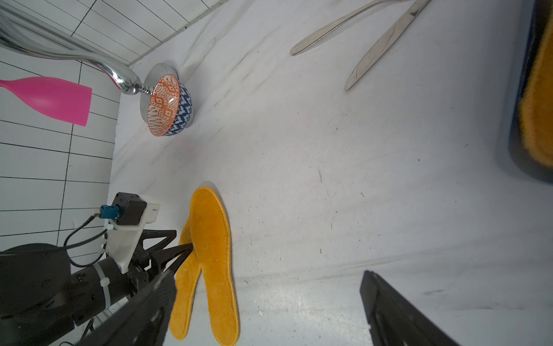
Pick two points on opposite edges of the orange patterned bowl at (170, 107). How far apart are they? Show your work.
Physical size ~ 12.2 cm
Edges: (160, 79), (175, 134)
Size in pixels = sqrt((175 - 160)**2 + (134 - 79)**2) = 57 px
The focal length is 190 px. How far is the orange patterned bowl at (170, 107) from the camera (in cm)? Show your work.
Distance from the camera = focal length * physical size / size in pixels = 190 * 12.2 / 57 = 40.7 cm
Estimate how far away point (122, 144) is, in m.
0.619
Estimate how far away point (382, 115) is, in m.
0.217
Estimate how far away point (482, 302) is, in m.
0.161
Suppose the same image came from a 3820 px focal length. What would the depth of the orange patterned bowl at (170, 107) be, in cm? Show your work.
Distance from the camera = focal length * physical size / size in pixels = 3820 * 12.2 / 57 = 817.6 cm
